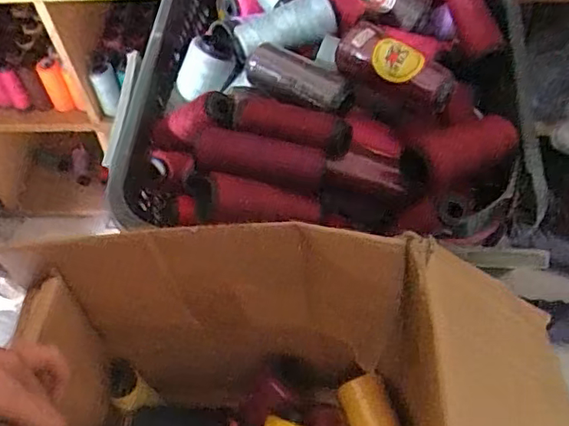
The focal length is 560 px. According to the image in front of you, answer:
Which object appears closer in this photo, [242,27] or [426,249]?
[426,249]

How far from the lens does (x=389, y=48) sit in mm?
499

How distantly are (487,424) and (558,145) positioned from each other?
79.7cm

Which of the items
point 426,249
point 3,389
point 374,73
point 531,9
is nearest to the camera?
point 3,389

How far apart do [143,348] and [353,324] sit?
22.0 centimetres

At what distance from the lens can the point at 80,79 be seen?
112.1cm

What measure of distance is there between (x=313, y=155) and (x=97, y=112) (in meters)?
0.83

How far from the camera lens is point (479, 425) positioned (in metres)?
0.42

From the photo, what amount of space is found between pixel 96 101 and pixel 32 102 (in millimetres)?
166

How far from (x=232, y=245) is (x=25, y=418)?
166 mm

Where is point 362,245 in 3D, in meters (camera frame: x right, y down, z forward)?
(0.051, 0.021, 0.361)

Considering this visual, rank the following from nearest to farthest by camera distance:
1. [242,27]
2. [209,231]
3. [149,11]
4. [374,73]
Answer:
1. [209,231]
2. [374,73]
3. [242,27]
4. [149,11]

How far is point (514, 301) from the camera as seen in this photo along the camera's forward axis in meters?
0.40

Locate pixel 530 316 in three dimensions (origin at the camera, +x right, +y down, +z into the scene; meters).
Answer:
(0.179, 0.075, 0.405)

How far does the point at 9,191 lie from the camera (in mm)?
1447

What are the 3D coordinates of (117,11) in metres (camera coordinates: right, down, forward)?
(-0.342, -0.414, 1.140)

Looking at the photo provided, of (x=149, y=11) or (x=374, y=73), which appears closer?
(x=374, y=73)

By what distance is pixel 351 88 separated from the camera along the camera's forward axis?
1.707 ft

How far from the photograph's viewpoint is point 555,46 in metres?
0.98

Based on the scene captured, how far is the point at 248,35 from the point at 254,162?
6.60 inches

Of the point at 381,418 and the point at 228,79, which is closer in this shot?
the point at 381,418

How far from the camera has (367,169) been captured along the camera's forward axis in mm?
524

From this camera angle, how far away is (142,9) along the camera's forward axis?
1095 mm
